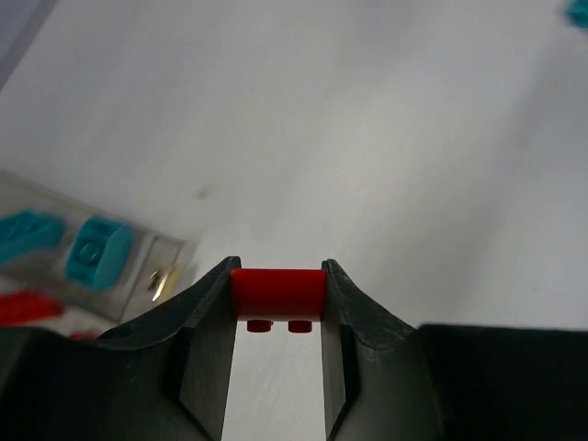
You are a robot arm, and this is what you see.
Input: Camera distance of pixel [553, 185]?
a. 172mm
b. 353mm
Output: b. 353mm
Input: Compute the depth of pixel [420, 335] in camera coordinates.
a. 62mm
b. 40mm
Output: b. 40mm
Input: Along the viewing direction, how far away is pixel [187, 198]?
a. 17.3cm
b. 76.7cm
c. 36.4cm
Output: c. 36.4cm
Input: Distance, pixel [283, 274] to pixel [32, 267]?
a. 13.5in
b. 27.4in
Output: a. 13.5in
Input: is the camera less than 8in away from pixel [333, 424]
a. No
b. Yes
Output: b. Yes
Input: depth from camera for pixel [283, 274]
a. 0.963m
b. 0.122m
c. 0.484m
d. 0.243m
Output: b. 0.122m
